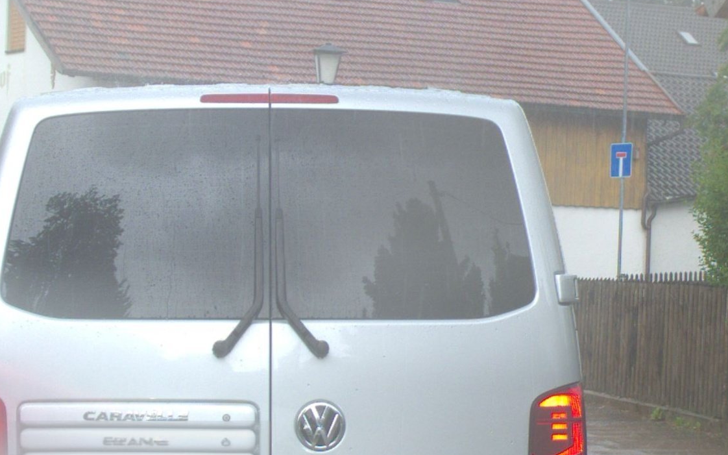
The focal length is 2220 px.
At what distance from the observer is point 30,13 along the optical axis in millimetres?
49425

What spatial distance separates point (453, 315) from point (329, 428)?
455 mm

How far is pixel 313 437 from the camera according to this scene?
19.3 feet

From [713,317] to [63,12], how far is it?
30647 mm

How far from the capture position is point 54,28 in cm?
4563

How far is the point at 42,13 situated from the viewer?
152 feet

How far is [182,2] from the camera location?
1901 inches

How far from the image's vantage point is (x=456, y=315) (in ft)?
19.3

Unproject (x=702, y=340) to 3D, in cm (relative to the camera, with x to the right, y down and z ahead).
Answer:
(267, 88, 1758)

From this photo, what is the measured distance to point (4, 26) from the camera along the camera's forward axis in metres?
50.6

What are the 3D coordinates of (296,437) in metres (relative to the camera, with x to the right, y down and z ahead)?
(-0.18, 0.56, 5.92)

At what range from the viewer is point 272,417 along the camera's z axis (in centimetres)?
588

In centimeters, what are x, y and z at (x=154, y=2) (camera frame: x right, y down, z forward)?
(-452, -483, 4806)

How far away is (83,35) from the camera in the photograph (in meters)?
45.8
